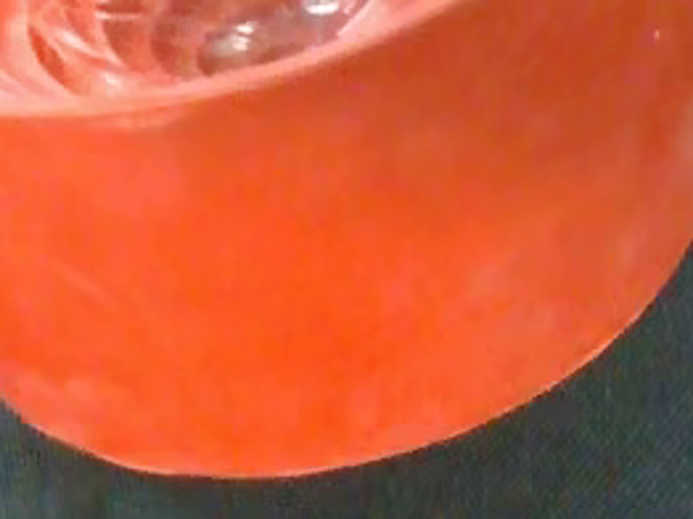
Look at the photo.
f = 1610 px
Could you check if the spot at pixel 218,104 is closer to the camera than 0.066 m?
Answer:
no
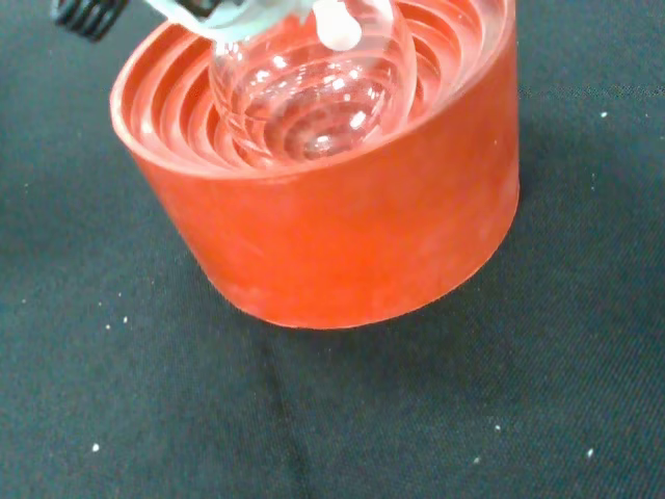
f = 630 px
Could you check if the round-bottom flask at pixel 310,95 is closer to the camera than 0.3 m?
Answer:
yes
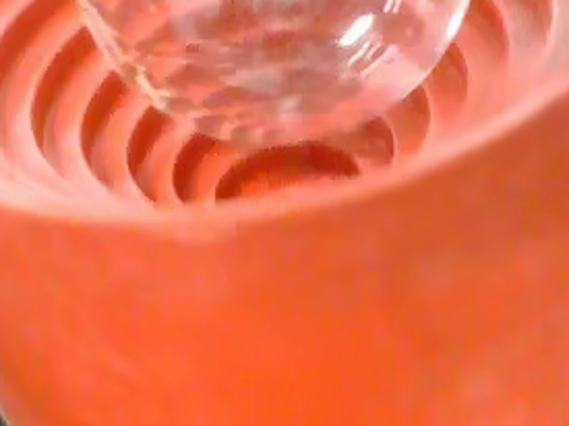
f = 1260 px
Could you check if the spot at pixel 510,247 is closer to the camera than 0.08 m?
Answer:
no
